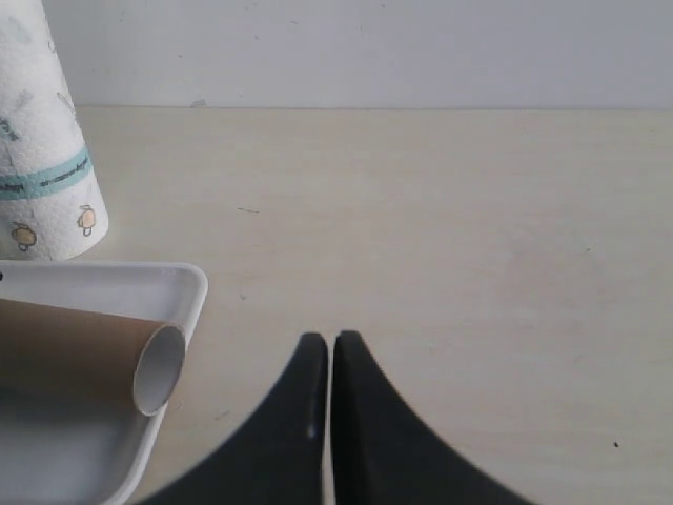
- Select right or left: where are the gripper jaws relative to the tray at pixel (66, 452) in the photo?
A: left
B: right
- B: right
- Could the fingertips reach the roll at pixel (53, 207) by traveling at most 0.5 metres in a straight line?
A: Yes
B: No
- A: Yes
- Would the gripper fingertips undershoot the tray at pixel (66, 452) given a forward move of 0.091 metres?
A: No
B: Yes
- B: Yes
